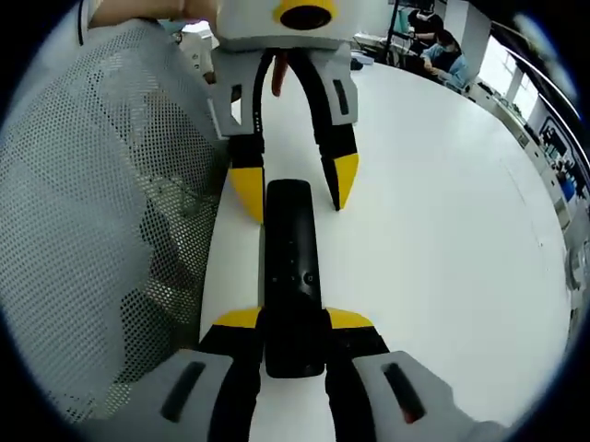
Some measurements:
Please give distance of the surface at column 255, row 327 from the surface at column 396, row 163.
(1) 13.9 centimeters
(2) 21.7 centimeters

(2) 21.7 centimeters

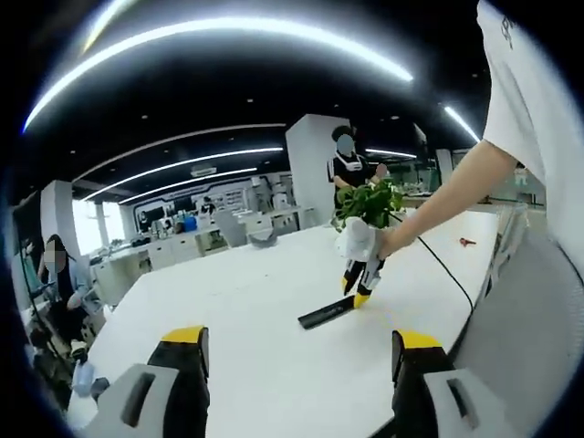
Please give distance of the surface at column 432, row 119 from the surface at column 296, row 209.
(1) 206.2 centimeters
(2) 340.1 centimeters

(2) 340.1 centimeters

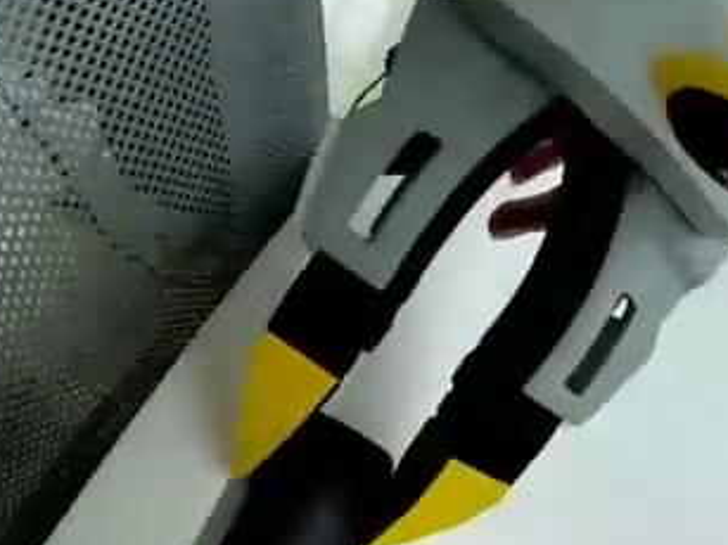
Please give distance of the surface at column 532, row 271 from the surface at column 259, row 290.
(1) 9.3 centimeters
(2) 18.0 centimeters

(1) 9.3 centimeters

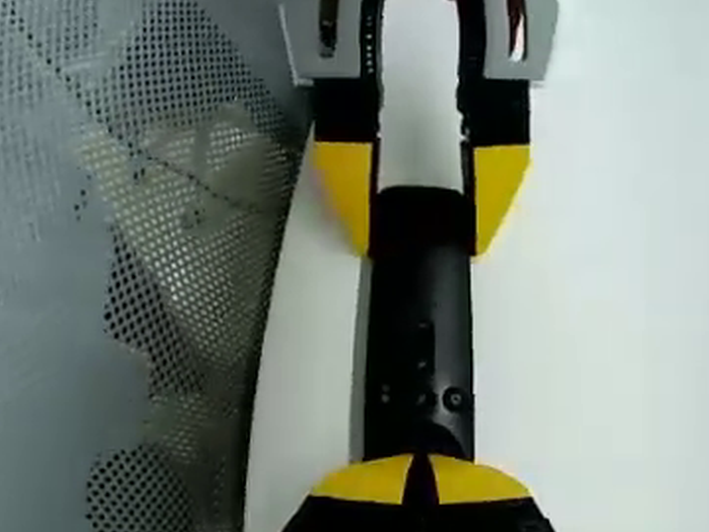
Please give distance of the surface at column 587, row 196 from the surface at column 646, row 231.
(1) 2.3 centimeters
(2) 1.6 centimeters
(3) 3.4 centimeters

(3) 3.4 centimeters

